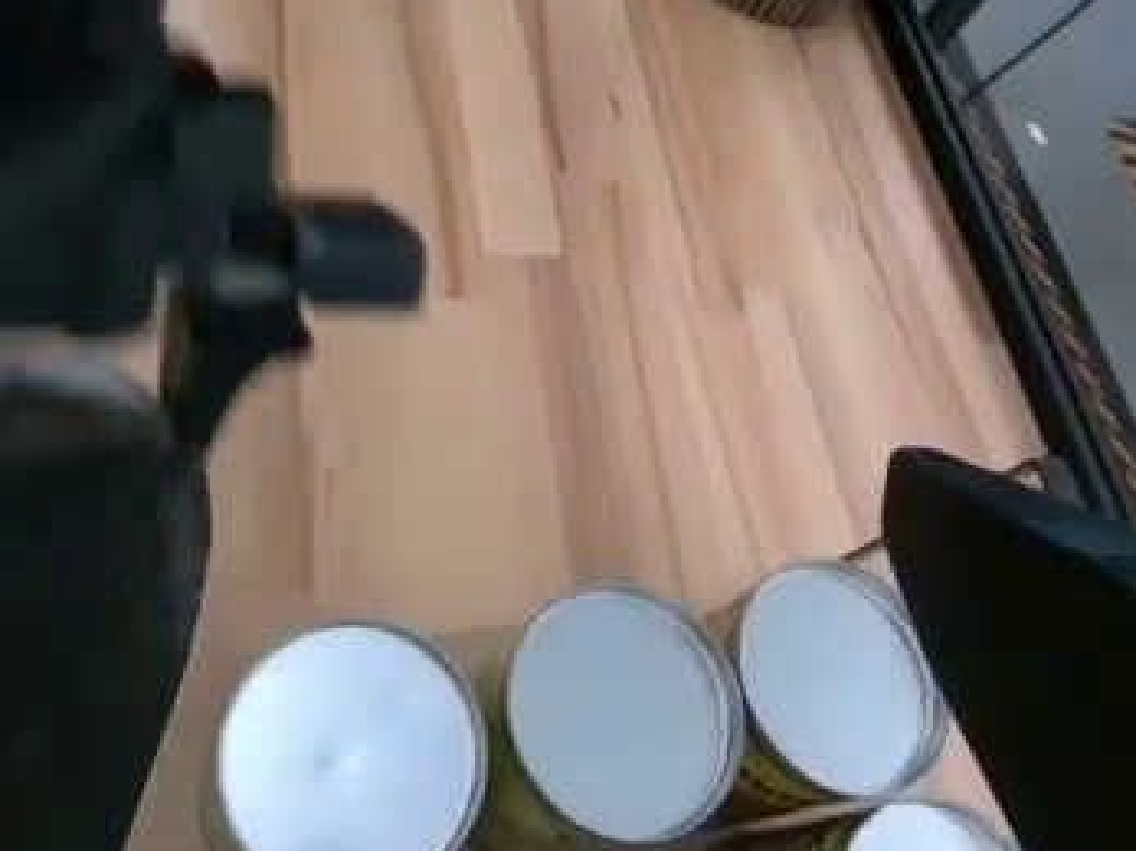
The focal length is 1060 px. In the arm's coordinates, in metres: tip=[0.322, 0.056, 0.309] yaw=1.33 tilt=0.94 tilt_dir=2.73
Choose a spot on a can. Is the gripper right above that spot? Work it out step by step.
Can: at (345, 787)
Spot straight below the gripper: (335, 767)
Gap right in the picture ≈ 0.002 m
Gap up in the picture ≈ -0.005 m
Picture right, in the arm's axes = (cos(yaw), sin(yaw)) = (cos(1.33), sin(1.33)) = (0.238, 0.971)
Picture up, in the arm's axes = (-sin(yaw), cos(yaw)) = (-0.971, 0.238)
Move = gap right × picture right + gap up × picture up = 0.002 × (0.238, 0.971) + (-0.005) × (-0.971, 0.238) = (0.005, 0.001) m
Goal = tip + move = (0.322, 0.056) + (0.005, 0.001) = (0.327, 0.057) m
Length of the move = √(0.005² + 0.001²) = 0.005 m
Lined up (within 0.02 m)? 0.005 < 0.02, so yes
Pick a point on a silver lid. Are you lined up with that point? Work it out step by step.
Silver lid: at (839, 685)
Spot straight below the gripper: (335, 767)
Gap right in the picture ≈ 0.145 m
Gap up in the picture ≈ 0.026 m
Picture right, in the arm's axes = (cos(yaw), sin(yaw)) = (cos(1.33), sin(1.33)) = (0.238, 0.971)
Picture up, in the arm's axes = (-sin(yaw), cos(yaw)) = (-0.971, 0.238)
Move = gap right × picture right + gap up × picture up = 0.145 × (0.238, 0.971) + 0.026 × (-0.971, 0.238) = (0.009, 0.147) m
Goal = tip + move = (0.322, 0.056) + (0.009, 0.147) = (0.331, 0.203) m
Length of the move = √(0.009² + 0.147²) = 0.147 m
Lined up (within 0.02 m)? 0.147 ≥ 0.02, so no
